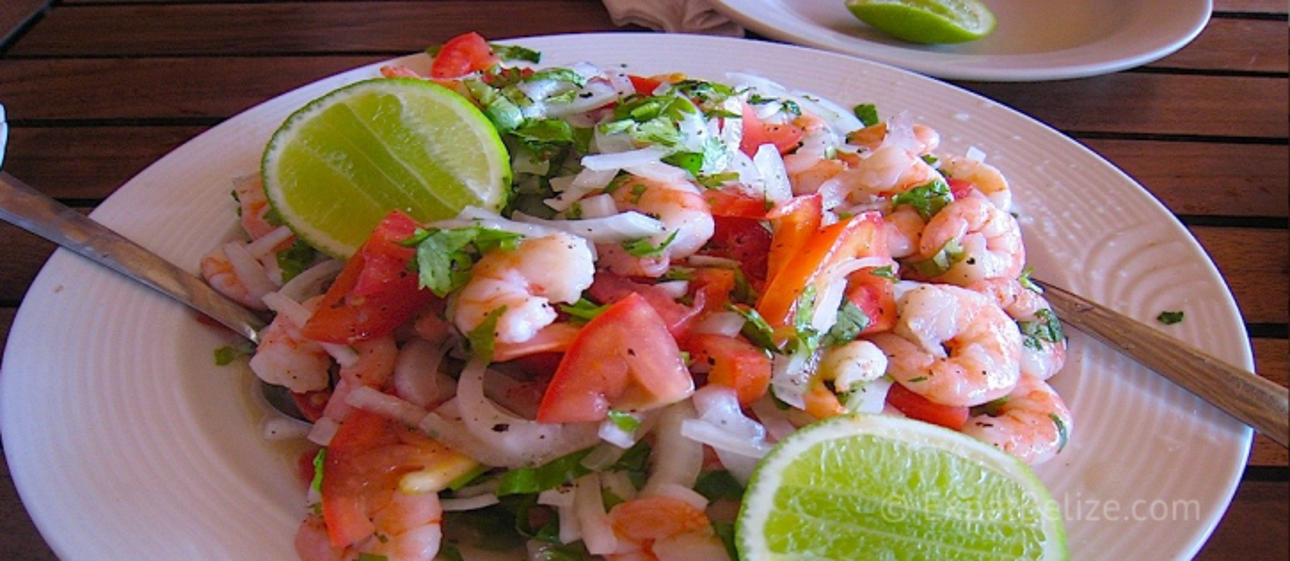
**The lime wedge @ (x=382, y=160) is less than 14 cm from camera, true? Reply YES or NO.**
NO.

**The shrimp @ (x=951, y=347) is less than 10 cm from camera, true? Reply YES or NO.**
NO.

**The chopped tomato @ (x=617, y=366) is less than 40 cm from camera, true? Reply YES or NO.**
YES.

